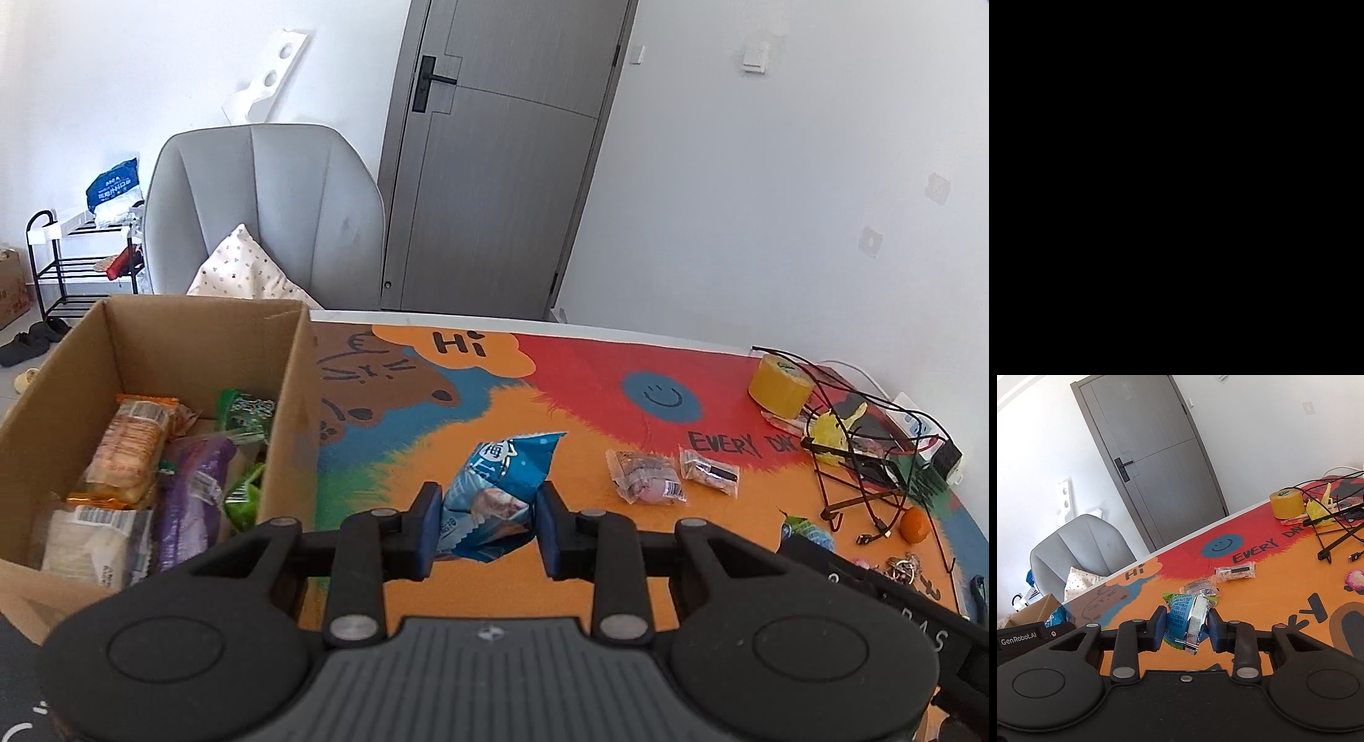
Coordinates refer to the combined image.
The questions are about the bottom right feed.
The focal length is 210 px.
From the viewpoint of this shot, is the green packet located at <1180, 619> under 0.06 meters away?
No.

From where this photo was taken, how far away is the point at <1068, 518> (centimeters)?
About 160 centimeters.

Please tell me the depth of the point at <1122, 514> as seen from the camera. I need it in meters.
About 1.81 meters.

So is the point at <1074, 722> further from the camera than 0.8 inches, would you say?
Yes.

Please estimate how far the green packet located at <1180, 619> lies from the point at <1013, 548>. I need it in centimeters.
About 230 centimeters.

